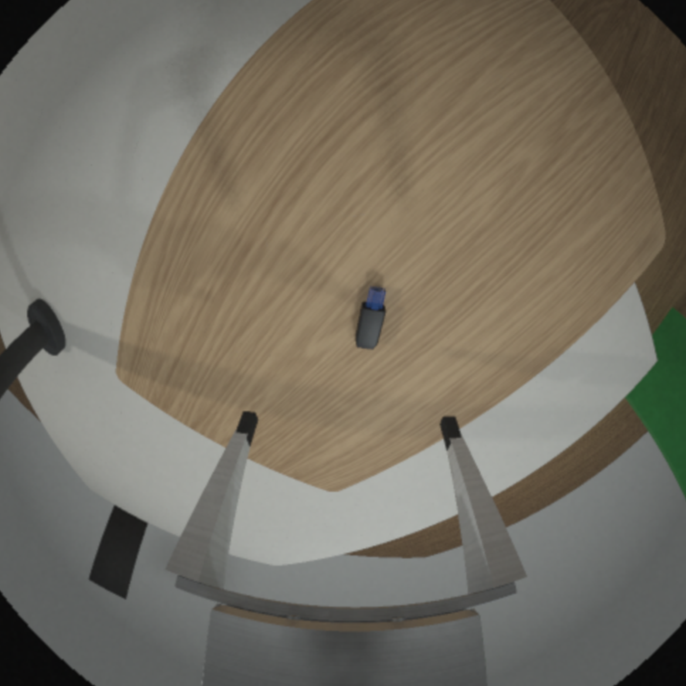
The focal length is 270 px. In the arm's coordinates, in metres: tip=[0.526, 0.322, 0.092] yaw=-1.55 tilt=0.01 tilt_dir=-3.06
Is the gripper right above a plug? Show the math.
Plug: at (370, 319)
Where the gripper would land: (351, 326)
Error right in the image ~ 0.014 m
Error up in the image ~ 0.015 m
Image right, in the arm's axes = (cos(yaw), sin(yaw)) = (cos(-1.55), sin(-1.55)) = (0.021, -1.000)
Image up, in the arm's axes = (-sin(yaw), cos(yaw)) = (1.000, 0.021)
Move = error right * image right + error up * image up = 0.014 * (0.021, -1.000) + 0.015 * (1.000, 0.021) = (0.015, -0.014) m
Target = tip + move = (0.526, 0.322) + (0.015, -0.014) = (0.541, 0.308) m
Length of the move = sqrt(0.015**2 + (-0.014)**2) = 0.021 m
Lined up (within 0.02 m)? 0.021 >= 0.02, so no
